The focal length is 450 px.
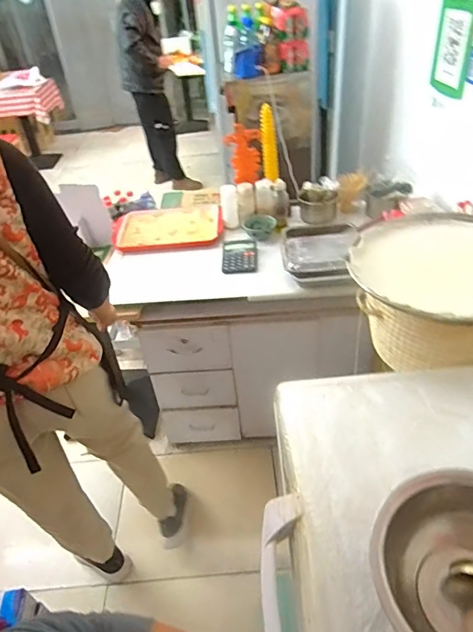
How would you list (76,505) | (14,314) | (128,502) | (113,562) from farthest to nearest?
(128,502) → (113,562) → (76,505) → (14,314)

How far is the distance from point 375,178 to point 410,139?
0.893 feet

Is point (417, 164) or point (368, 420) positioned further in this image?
point (417, 164)

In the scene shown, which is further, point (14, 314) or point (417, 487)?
point (14, 314)

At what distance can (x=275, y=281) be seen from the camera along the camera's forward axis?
4.863 ft

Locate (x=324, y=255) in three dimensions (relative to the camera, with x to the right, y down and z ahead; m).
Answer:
(0.285, -0.196, 1.472)

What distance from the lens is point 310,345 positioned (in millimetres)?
1536

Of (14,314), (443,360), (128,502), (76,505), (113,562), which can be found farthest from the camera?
(128,502)

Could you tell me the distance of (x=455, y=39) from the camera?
5.516 ft

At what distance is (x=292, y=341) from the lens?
1550 mm

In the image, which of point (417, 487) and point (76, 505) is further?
point (76, 505)

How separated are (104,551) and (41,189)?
1.170 metres

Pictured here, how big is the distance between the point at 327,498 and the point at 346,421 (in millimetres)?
169

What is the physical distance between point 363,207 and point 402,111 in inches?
21.05

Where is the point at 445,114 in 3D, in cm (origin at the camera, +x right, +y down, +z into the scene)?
(81.0, -77.9, 175.9)

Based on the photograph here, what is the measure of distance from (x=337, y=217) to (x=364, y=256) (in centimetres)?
71.0

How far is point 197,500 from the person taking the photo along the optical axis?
1.909 metres

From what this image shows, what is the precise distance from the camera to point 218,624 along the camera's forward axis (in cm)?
146.1

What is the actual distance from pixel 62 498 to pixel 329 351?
36.64 inches

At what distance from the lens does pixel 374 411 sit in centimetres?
89.2

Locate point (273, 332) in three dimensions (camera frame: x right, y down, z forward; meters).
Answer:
(0.127, 0.055, 1.546)

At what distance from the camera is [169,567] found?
1.614 meters

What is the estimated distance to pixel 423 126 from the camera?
187.0 centimetres
